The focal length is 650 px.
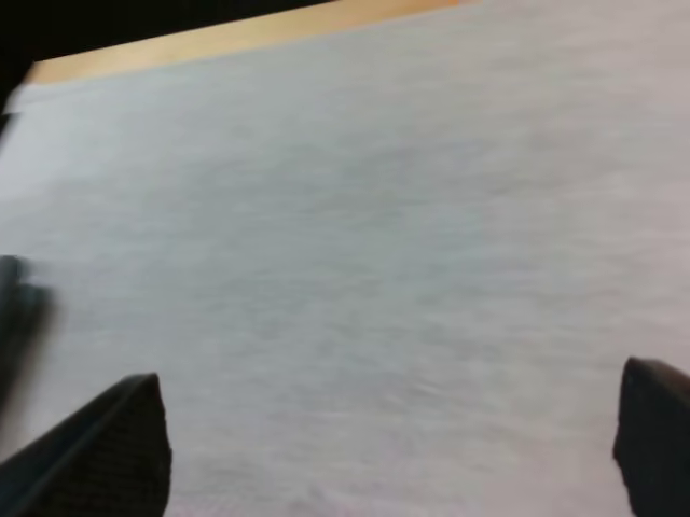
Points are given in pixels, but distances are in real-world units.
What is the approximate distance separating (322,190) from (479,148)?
132 mm

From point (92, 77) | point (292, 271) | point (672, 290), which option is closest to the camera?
point (672, 290)

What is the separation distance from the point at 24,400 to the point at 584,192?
0.482 m

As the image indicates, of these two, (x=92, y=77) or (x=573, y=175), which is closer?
(x=573, y=175)

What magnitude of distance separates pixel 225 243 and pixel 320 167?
104mm

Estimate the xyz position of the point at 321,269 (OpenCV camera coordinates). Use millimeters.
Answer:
(-24, 1, 506)

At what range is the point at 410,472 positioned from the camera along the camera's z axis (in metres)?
0.405

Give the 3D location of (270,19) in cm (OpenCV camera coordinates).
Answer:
(-8.6, -25.8, 68.3)

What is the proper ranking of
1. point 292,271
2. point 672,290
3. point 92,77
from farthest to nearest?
1. point 92,77
2. point 292,271
3. point 672,290

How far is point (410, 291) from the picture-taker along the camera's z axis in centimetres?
46.5

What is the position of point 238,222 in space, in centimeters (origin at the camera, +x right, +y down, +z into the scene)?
(-9.8, -4.0, 56.6)

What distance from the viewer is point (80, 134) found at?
722 mm

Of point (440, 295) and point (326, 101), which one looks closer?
point (440, 295)

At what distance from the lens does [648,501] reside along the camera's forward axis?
95 millimetres

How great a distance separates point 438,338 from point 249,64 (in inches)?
14.73

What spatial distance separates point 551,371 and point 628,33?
10.57 inches

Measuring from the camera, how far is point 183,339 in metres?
0.527

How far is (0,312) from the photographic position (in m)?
0.572

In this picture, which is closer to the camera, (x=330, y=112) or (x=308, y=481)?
(x=308, y=481)

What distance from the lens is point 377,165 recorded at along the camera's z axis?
0.533m

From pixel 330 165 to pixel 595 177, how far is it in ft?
0.700

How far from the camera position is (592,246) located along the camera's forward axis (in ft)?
1.400

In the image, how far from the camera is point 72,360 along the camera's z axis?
565 millimetres
